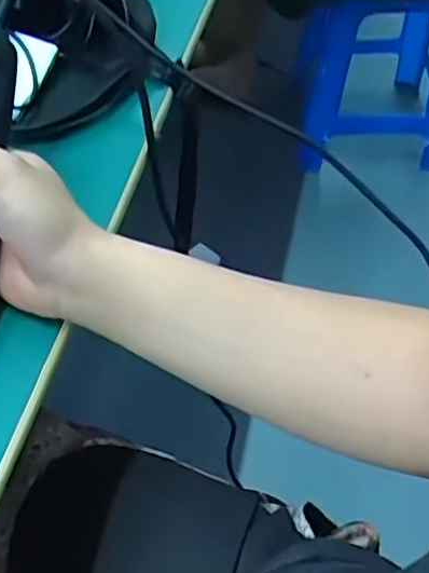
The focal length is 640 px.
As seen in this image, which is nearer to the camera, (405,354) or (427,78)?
(405,354)

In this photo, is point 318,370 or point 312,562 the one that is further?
point 312,562

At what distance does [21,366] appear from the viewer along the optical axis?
37.7 cm

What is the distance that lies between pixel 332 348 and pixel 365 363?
2.1 cm

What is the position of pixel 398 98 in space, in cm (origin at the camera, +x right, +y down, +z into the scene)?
(51.6, -52.7, 184.9)

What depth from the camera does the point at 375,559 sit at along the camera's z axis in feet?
1.556

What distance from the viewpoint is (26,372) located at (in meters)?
0.375

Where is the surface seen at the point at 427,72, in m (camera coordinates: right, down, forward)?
(0.554, -0.556, 1.719)

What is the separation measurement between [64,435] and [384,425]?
30.4 centimetres

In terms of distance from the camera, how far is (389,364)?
36.3 centimetres

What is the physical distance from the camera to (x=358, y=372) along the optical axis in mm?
367

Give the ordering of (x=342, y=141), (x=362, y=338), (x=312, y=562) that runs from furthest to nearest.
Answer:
(x=342, y=141) > (x=312, y=562) > (x=362, y=338)

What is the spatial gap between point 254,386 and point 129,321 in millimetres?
85

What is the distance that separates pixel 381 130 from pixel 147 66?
0.977 metres

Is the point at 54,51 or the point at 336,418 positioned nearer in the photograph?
the point at 336,418

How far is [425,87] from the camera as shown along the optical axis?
5.889 ft

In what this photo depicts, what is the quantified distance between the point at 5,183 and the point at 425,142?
1.299m

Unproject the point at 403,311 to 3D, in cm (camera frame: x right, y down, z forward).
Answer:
(11.4, 1.5, 39.2)

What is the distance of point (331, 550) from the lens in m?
0.458

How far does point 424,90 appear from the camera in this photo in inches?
71.26

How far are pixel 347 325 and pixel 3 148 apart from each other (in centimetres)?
22.2

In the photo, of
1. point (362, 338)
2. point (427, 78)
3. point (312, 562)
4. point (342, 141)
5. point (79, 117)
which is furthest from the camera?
point (427, 78)

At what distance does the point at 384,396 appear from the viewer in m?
0.370
